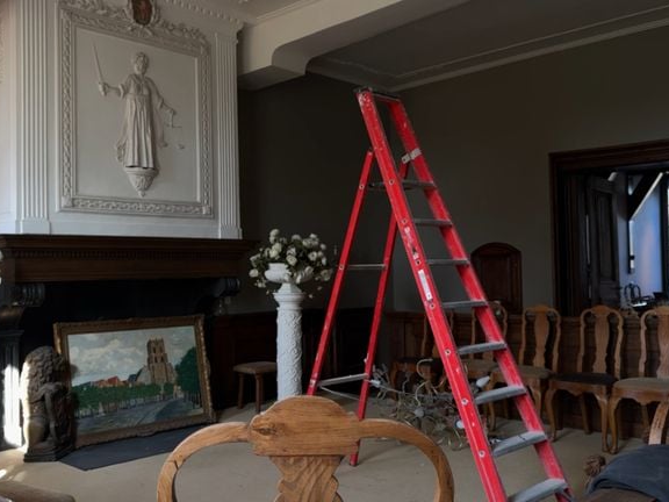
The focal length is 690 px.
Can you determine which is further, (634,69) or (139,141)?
(634,69)

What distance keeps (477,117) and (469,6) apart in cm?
188

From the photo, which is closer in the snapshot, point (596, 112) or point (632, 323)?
point (632, 323)

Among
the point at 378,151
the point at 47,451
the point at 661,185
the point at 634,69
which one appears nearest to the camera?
the point at 378,151

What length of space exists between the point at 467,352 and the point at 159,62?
12.1ft

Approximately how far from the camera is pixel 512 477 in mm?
4380

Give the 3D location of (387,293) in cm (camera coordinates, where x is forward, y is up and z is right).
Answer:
(844, -52, 64)

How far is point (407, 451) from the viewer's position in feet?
16.1

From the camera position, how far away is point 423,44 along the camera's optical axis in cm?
719

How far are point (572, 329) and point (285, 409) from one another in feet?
16.2

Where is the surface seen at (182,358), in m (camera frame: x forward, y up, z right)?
(5.81, -0.92, -1.29)

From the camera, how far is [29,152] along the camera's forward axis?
186 inches

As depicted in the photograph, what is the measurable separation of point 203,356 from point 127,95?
226cm

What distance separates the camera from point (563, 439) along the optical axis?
5.38 metres

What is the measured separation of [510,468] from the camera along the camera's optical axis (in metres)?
4.56

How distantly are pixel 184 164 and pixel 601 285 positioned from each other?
5033 millimetres

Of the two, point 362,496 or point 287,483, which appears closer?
point 287,483

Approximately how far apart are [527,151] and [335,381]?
13.7ft

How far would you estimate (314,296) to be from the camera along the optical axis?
7505 millimetres

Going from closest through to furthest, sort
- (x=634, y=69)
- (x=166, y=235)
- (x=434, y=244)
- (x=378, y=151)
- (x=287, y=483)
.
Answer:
(x=287, y=483) < (x=378, y=151) < (x=166, y=235) < (x=634, y=69) < (x=434, y=244)

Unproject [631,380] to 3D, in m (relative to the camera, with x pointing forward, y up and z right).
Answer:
(5.00, -0.92, 2.11)

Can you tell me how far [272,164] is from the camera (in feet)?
23.6

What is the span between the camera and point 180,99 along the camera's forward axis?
18.7 feet
